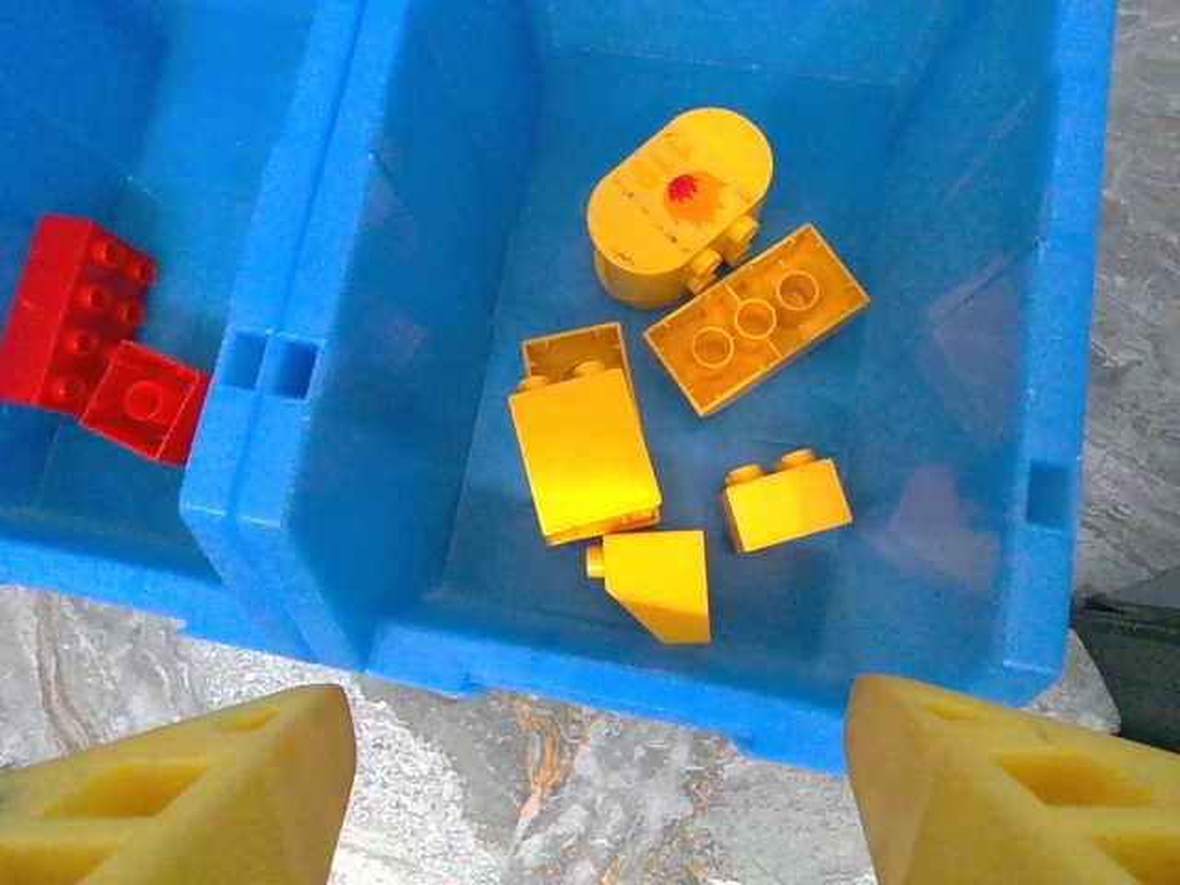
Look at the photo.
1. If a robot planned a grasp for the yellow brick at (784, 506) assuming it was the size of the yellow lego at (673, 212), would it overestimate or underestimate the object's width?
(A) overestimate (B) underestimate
(A) overestimate
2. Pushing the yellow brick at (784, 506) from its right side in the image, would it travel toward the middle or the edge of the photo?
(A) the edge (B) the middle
(B) the middle
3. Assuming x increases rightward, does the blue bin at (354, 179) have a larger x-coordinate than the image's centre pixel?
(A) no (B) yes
(A) no
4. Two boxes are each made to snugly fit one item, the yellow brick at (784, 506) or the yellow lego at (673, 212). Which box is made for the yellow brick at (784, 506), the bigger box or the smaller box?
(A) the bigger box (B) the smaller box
(B) the smaller box
